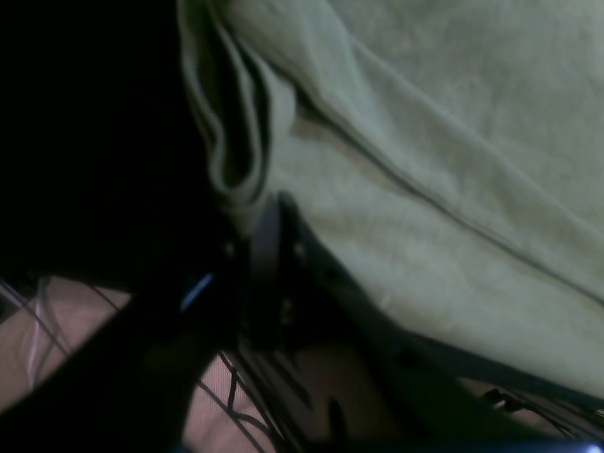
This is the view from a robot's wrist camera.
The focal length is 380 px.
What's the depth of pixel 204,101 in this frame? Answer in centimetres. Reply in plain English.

From the lens, pixel 204,101 is about 11.4 centimetres away.

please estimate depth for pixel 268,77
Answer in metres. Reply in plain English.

From the viewpoint of this photo, pixel 268,77 is 0.118 metres away.

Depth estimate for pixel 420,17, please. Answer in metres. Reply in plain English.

Pixel 420,17 appears at a camera distance of 0.152 metres.

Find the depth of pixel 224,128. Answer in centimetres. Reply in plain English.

In this image, the depth of pixel 224,128 is roughly 11.6 centimetres.

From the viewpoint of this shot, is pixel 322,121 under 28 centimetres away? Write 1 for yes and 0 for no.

1

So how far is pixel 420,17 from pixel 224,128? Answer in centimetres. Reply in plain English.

From pixel 420,17 to pixel 224,128 it is 9.2 centimetres.

